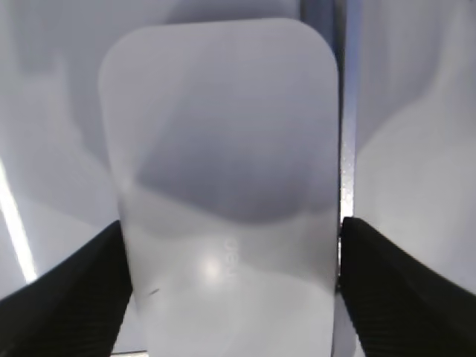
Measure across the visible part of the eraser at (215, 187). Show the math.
Actual size ≈ 6.1 cm
Edge pixels: (116, 187), (338, 187)
Size in pixels = 338 - 116 = 222 px
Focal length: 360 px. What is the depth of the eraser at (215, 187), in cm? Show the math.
Depth = focal length · actual size / size in pixels = 360 · 6.1 / 222 = 9.9 cm
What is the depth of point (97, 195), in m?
0.141
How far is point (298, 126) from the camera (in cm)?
9.7
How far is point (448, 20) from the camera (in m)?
0.127
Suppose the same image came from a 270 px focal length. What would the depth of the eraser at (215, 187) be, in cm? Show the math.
Depth = focal length · actual size / size in pixels = 270 · 6.1 / 222 = 7.4 cm
